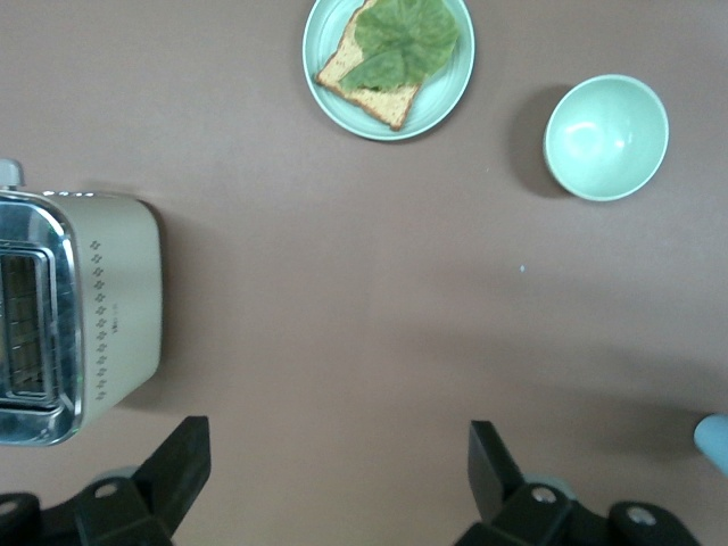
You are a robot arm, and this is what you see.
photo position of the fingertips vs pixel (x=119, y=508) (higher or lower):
higher
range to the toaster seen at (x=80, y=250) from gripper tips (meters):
0.373
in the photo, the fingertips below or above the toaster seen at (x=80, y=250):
below
